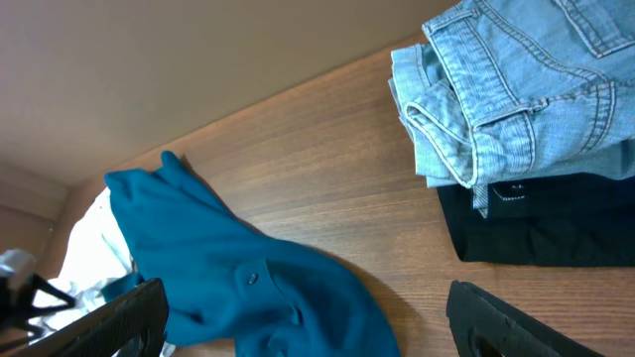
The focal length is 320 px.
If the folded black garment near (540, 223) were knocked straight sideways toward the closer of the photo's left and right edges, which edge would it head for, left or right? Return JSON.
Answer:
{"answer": "right"}
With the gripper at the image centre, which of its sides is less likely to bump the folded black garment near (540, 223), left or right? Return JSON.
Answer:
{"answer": "left"}
